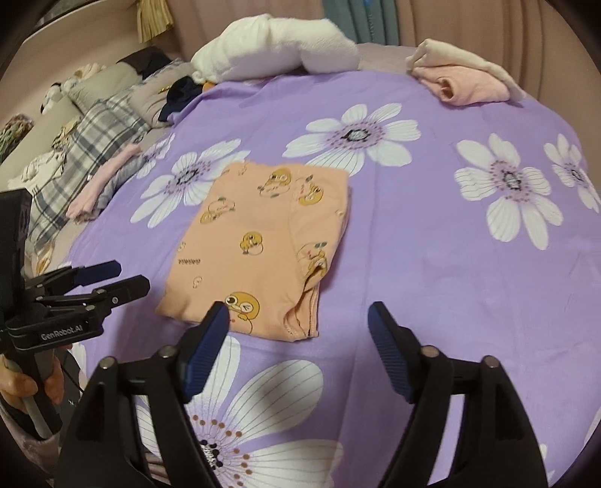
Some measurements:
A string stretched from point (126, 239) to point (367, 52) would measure 102.9 cm.
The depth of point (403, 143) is 33.9 cm.
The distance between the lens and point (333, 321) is 19.3 cm.
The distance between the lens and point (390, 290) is 20.0 cm.
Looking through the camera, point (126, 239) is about 33.4 cm away.
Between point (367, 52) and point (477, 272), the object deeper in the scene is point (367, 52).
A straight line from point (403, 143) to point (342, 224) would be 23.4 cm long.
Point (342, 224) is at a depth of 22.4 cm.
